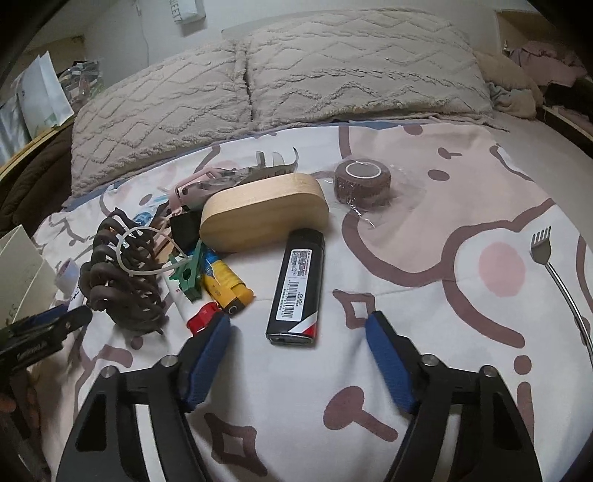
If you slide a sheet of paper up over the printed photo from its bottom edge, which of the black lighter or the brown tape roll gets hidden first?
the black lighter
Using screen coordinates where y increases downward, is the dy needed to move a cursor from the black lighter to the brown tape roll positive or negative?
negative
